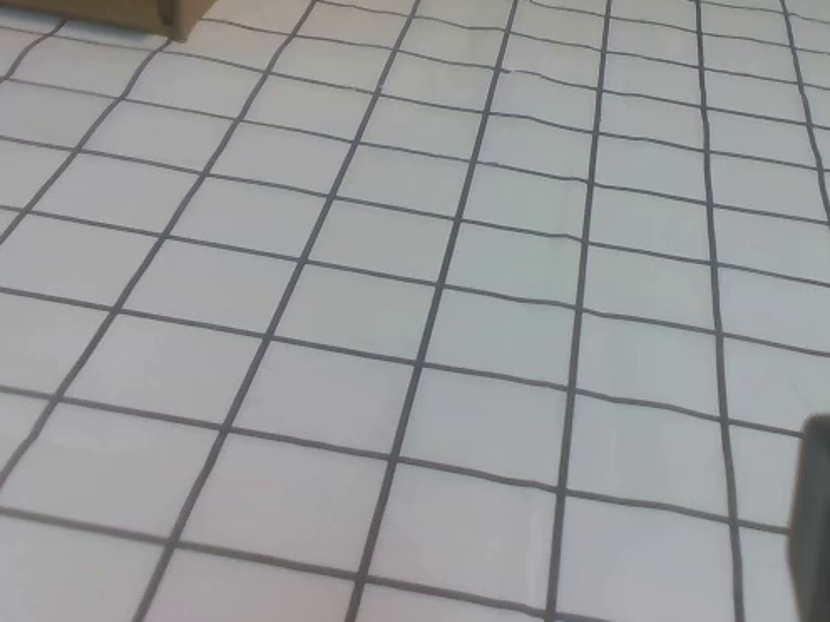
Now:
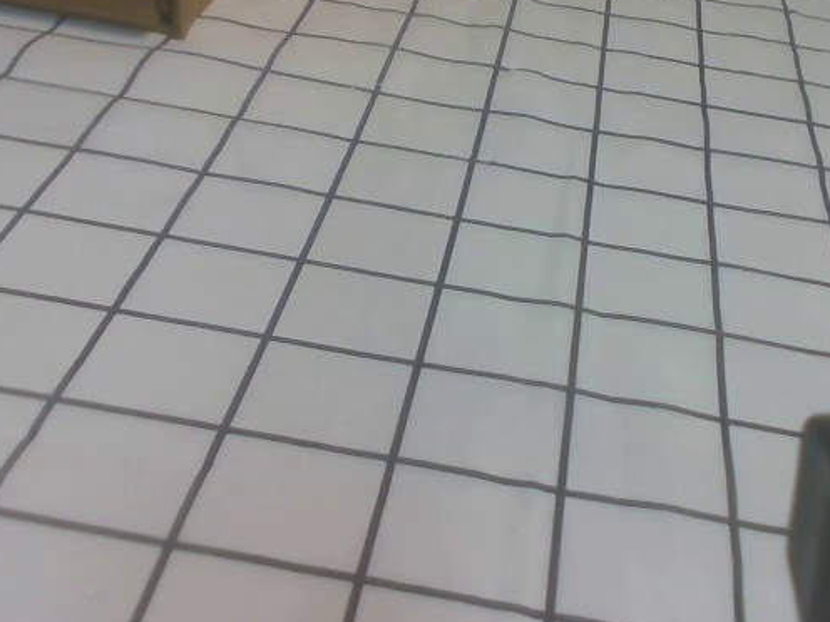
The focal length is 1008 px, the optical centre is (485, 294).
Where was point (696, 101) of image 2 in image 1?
[696, 102]
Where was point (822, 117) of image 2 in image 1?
[821, 119]
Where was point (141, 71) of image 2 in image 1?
[142, 73]
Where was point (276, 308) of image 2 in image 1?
[278, 308]
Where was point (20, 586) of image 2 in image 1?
[23, 584]
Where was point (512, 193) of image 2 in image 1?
[513, 194]
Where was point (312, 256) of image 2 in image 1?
[313, 257]
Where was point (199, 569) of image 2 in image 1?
[202, 568]
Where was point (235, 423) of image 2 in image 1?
[237, 423]
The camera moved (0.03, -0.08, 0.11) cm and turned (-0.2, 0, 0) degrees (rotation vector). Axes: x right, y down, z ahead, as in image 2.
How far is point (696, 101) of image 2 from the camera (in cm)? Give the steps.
In image 1: (696, 102)
Lens distortion: small
With the camera's turn undone = (696, 102) rotated by (0.2, 0, 0) degrees = (696, 98)
Parallax in y = 98 − 101 = -3 px, too small to triangulate
Estimated depth ≈ 45.3 cm
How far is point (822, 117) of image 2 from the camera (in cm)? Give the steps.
In image 1: (821, 119)
Lens distortion: small
With the camera's turn undone = (821, 119) rotated by (0.2, 0, 0) degrees = (821, 115)
Parallax in y = 115 − 117 = -2 px, too small to triangulate
Estimated depth ≈ 45.4 cm
